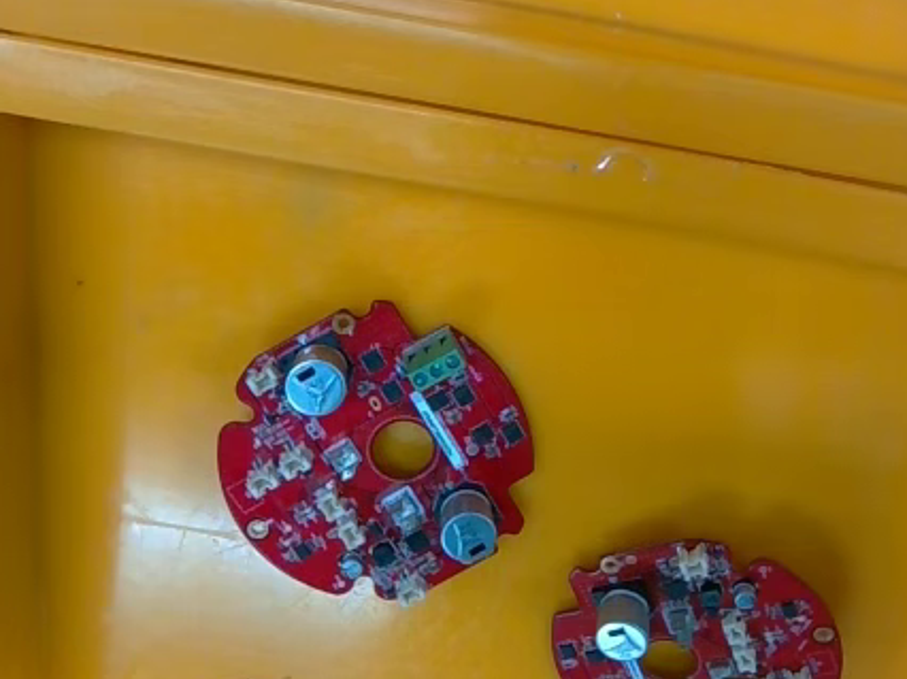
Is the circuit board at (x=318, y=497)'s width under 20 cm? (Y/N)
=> Y.
